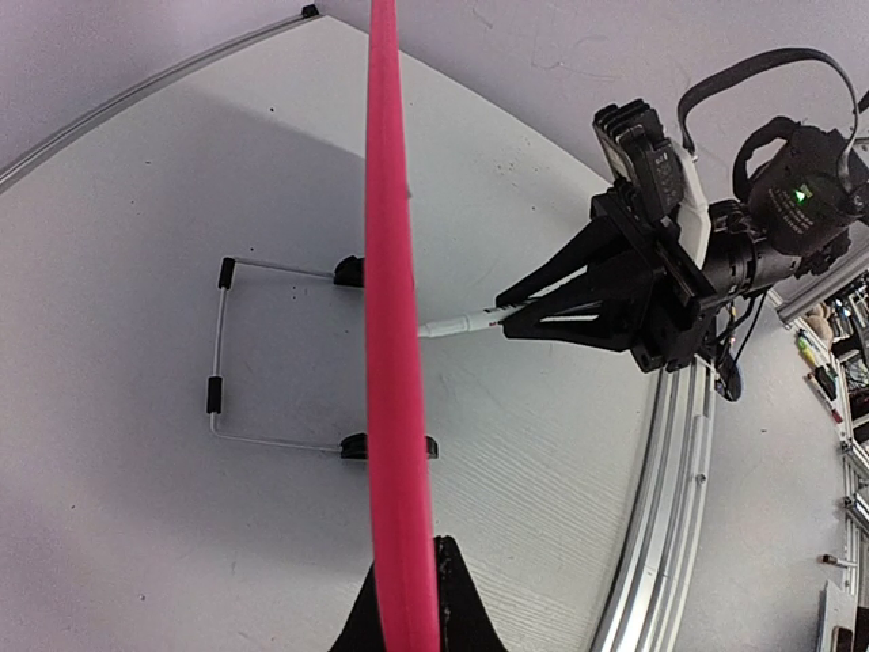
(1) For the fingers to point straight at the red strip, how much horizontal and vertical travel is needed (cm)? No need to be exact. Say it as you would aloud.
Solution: Left by zero centimetres, up by five centimetres.
